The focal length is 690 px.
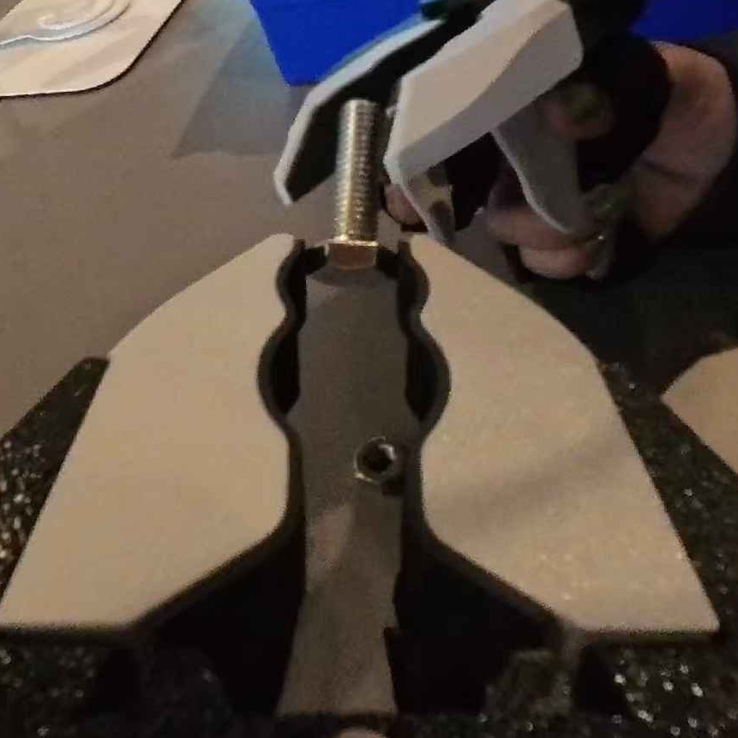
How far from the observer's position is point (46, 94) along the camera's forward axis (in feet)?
1.491

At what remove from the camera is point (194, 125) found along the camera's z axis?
1.305 ft

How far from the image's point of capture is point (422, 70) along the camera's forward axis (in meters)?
0.140

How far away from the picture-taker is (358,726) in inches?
2.20

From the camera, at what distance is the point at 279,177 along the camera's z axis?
0.152m

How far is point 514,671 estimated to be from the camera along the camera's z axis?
0.063 m

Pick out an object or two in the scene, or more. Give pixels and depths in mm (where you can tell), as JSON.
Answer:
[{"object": "silver bolt", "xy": [354, 174], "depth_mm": 133}, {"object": "clear stand", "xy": [79, 51]}]
